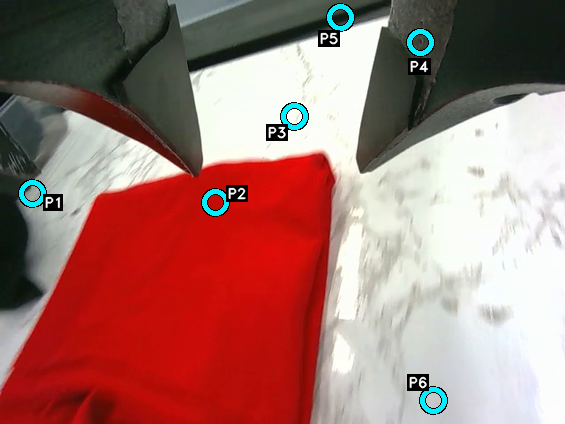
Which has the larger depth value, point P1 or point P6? It's point P1.
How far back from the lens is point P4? I'd estimate 83 millimeters.
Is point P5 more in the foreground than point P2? no
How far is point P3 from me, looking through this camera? I'd say 327 millimeters.
